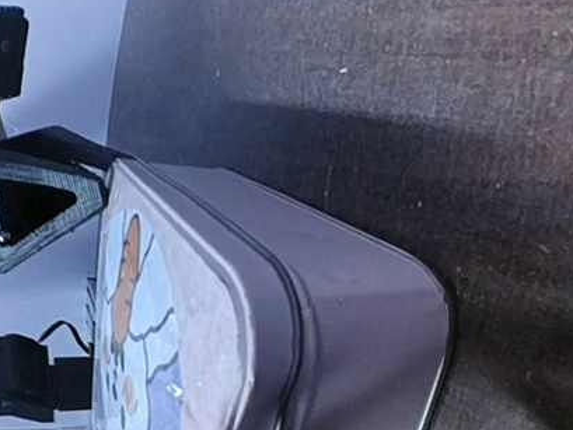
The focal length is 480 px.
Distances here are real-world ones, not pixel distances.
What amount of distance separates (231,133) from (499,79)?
15.8 centimetres

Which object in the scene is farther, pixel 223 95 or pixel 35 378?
pixel 35 378

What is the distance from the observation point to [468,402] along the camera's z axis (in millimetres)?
113

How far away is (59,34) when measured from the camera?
1.842 feet

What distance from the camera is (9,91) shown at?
0.233 metres

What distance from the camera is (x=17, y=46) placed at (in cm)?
22.8

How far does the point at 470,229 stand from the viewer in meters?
0.117

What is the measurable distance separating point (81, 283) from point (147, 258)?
60.2 cm

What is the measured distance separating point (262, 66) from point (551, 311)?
0.555ft

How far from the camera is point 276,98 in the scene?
0.674 feet

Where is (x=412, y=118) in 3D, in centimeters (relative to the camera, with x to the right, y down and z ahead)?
(3.7, -2.8, 13.6)

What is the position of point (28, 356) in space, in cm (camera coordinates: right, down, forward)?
(-27.2, 15.2, 43.9)

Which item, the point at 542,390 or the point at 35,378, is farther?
the point at 35,378

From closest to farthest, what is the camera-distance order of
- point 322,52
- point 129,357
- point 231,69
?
point 129,357 < point 322,52 < point 231,69

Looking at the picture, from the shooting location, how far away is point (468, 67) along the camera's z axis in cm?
11.7

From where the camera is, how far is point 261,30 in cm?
22.1

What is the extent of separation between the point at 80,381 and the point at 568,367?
0.490 m

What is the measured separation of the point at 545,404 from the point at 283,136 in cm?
14.4

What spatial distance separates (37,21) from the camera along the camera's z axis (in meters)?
0.543

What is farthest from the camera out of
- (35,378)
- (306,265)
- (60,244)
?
(60,244)

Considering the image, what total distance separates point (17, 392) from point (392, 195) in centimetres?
44.0

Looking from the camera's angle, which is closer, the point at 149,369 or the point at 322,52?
the point at 149,369

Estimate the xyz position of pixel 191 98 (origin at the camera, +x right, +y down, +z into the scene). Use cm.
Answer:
(-6.2, -7.6, 30.1)
